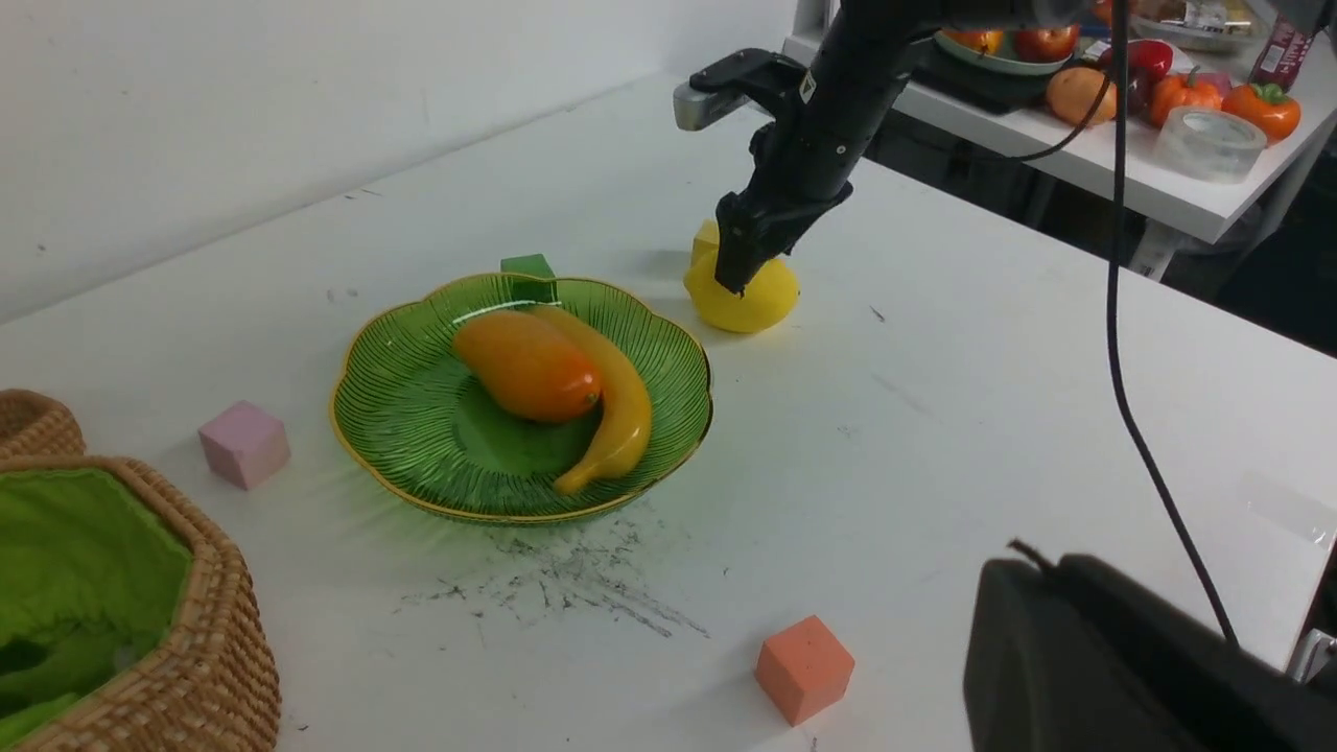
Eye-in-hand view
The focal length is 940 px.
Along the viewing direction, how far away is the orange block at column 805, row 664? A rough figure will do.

19 inches.

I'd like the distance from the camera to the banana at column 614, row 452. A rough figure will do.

23 inches.

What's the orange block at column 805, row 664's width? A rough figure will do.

2 inches.

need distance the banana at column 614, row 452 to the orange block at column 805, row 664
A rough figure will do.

7 inches.

